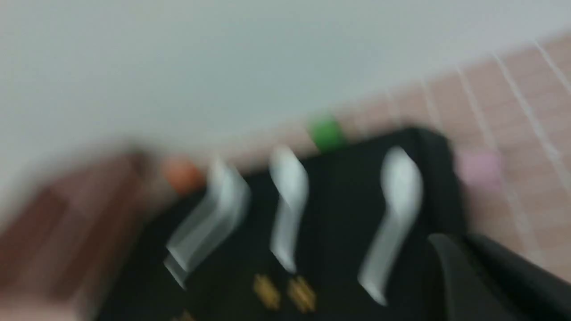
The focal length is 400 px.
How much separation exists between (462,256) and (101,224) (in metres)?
0.542

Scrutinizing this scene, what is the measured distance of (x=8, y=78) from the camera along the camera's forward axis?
560 millimetres

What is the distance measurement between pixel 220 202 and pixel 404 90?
27.7 centimetres

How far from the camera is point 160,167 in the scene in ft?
2.105

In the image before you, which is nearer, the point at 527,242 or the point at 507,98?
the point at 527,242

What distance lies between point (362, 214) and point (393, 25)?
0.225 meters

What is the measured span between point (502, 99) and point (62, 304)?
1.875 feet

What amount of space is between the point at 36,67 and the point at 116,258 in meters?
0.278

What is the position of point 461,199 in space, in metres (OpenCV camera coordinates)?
(0.162, 0.033, 0.376)

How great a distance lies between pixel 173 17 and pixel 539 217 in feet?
1.422

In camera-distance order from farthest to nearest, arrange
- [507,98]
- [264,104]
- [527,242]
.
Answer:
[264,104] > [507,98] > [527,242]

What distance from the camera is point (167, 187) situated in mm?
597

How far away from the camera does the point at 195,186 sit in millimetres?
565

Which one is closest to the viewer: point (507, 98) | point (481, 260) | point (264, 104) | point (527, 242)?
point (481, 260)

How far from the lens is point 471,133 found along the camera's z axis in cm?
43.0

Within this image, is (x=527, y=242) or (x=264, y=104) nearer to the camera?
(x=527, y=242)

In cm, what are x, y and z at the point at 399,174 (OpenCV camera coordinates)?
(12.1, 1.1, 42.8)

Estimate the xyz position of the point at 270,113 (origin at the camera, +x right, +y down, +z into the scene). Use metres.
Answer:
(-0.022, -0.074, 0.584)

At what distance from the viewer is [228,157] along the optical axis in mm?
595

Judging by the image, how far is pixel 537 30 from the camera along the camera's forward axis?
1.531ft

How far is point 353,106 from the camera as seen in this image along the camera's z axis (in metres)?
0.548

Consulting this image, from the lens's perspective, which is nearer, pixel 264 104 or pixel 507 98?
pixel 507 98

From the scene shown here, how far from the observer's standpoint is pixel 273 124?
0.598 metres
